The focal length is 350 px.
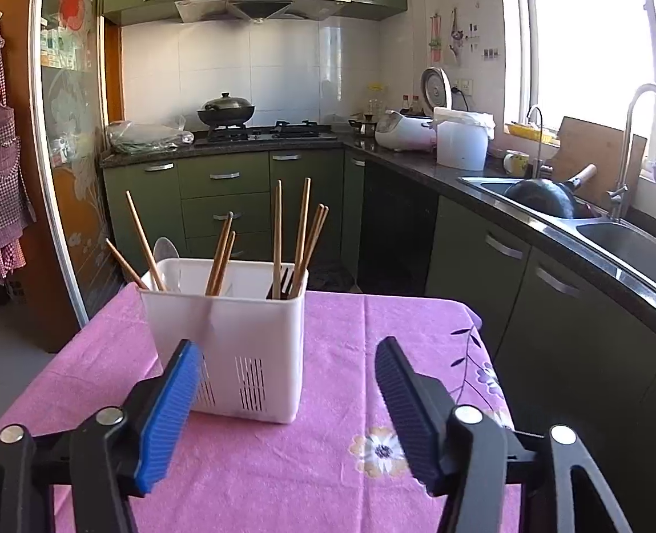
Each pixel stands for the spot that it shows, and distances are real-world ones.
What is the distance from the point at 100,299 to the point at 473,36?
224.4 cm

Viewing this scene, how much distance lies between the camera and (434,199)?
1.063m

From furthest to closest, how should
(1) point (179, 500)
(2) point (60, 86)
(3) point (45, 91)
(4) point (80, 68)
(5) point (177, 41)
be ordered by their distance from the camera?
(5) point (177, 41) → (4) point (80, 68) → (2) point (60, 86) → (3) point (45, 91) → (1) point (179, 500)

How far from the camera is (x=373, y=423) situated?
1.130 ft

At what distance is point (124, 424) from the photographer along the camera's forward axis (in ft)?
0.227

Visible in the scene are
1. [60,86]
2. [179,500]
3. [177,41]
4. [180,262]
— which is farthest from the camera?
[177,41]

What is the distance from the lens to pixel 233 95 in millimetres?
1977

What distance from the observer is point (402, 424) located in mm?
91

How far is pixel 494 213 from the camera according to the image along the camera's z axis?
2.622 feet

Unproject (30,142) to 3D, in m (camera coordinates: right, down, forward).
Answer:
(-1.036, -0.445, 0.856)

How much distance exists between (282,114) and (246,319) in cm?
212.7

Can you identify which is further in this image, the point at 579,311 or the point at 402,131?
the point at 402,131

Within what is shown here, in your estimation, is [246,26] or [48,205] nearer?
[48,205]

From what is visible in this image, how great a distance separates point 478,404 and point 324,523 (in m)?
0.222

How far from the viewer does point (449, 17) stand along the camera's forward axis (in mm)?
1456

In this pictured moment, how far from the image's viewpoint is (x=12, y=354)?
1.197 m

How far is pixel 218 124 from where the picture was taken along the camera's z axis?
5.723 ft

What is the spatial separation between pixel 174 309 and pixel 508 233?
2.474 ft

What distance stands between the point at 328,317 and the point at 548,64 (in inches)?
59.33

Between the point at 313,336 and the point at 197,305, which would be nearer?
the point at 197,305

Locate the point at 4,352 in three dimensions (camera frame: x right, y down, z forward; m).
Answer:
(-1.627, 0.463, 1.184)

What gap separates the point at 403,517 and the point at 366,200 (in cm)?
146.1

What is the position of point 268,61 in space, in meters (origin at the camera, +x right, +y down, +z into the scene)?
(-0.347, -1.309, 1.950)
